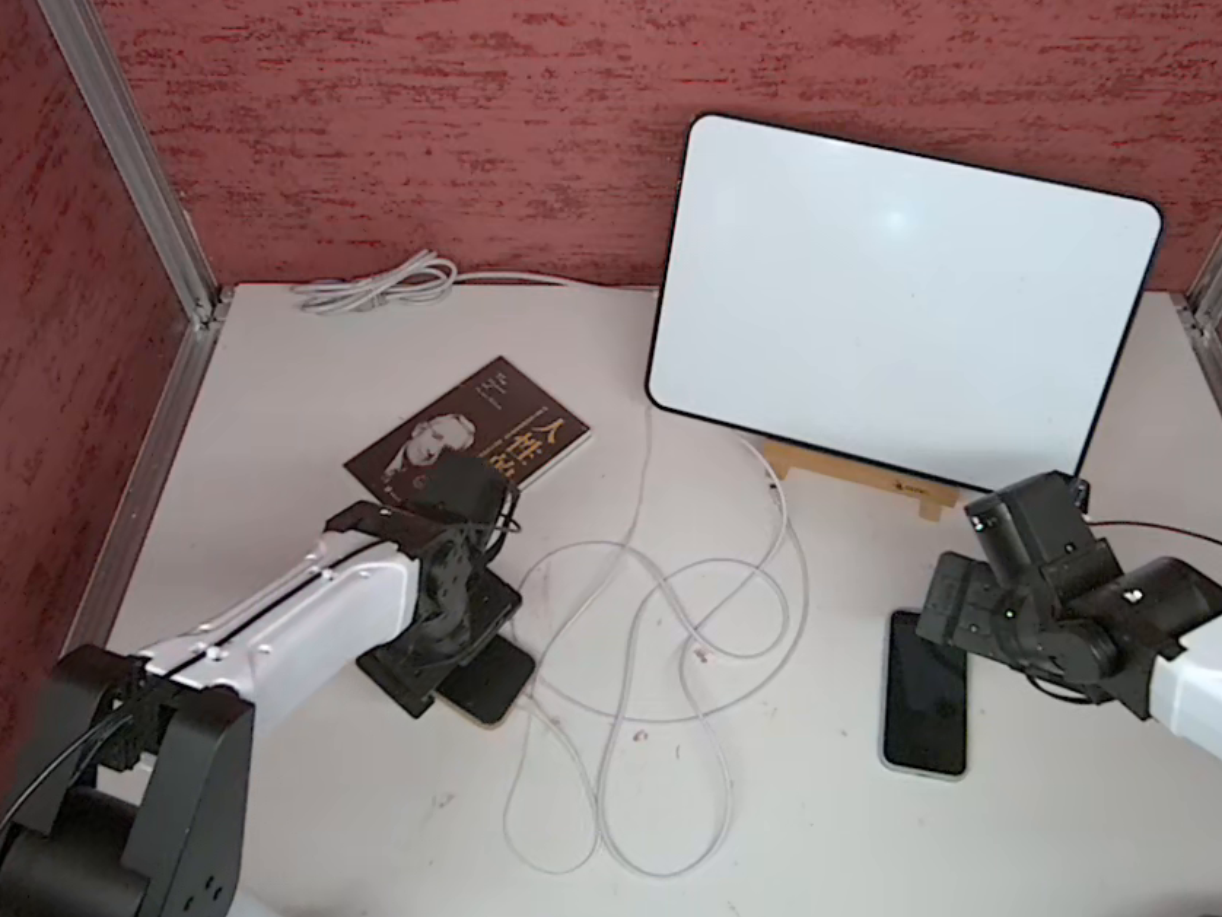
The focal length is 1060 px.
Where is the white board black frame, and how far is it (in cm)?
(948, 318), 91.7 cm
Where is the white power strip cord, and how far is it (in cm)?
(425, 270), 121.1 cm
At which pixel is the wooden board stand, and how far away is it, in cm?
(935, 500), 101.7 cm
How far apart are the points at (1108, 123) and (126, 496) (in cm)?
109.6
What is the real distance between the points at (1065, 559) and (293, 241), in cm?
91.7
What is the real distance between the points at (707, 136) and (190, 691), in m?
0.654
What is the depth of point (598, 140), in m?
1.109
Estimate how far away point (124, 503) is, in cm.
110.6
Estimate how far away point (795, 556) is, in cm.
101.9
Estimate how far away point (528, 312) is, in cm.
123.2
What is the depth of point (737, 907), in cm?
81.6
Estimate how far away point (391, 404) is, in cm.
112.3
